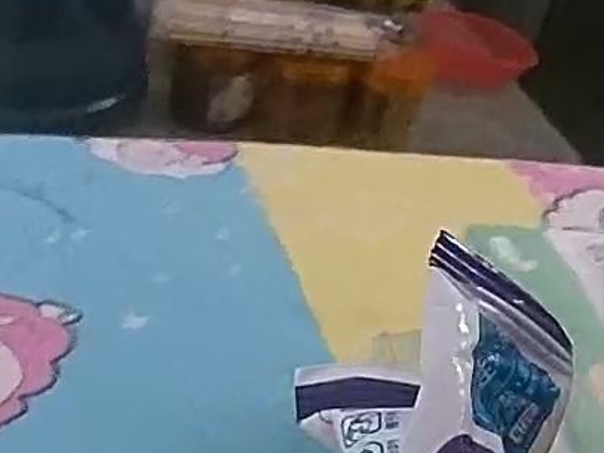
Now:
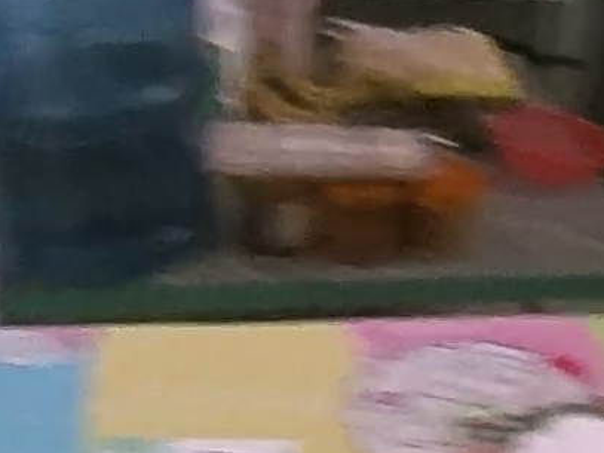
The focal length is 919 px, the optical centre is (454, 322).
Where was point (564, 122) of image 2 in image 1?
[476, 25]
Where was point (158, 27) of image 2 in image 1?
out of view
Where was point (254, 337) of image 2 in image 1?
[420, 164]
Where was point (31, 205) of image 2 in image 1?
out of view
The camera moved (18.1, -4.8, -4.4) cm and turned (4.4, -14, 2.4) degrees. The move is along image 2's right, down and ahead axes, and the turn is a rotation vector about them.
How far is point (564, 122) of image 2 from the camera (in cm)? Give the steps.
Match in image 1: (476, 25)
Lens distortion: too large to triangulate
Estimated depth ~ 135.5 cm
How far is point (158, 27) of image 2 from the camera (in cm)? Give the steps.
Match in image 1: out of view, so can't triangulate
Estimated depth ~ 89.0 cm
